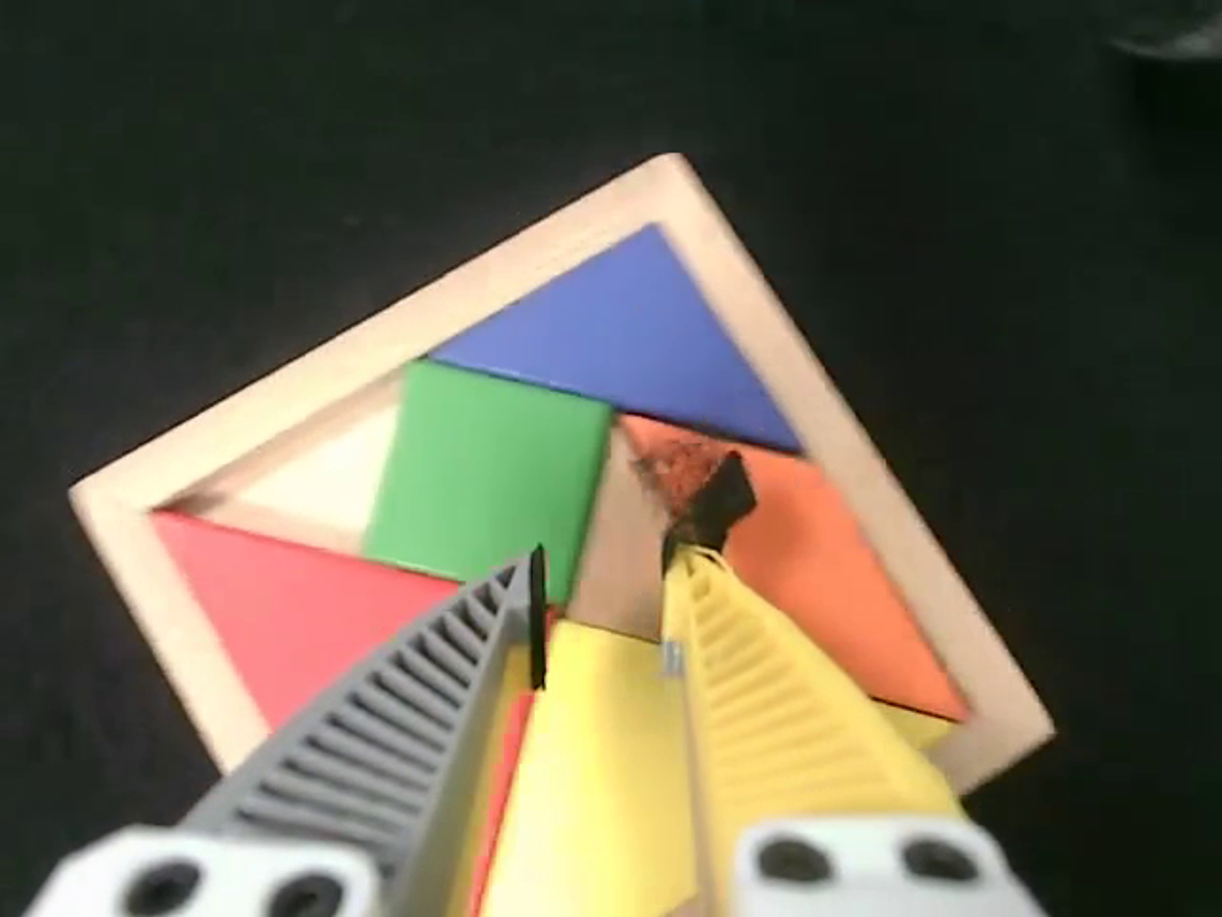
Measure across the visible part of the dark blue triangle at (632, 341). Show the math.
True size ≈ 3.4 cm
Endpoints: (615, 407), (662, 230)
Size in the image = √((662 − 615)² + (407 − 230)²) = 183 px
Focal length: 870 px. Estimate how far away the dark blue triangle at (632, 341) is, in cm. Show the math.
Distance = focal length × true size ÷ size in the image = 870 × 3.4 ÷ 183 = 16.2 cm
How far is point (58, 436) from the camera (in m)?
0.15
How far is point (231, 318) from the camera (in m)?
0.16
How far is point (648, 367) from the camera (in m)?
0.15
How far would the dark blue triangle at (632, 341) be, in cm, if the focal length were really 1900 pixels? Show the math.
Distance = focal length × true size ÷ size in the image = 1900 × 3.4 ÷ 183 = 35.3 cm
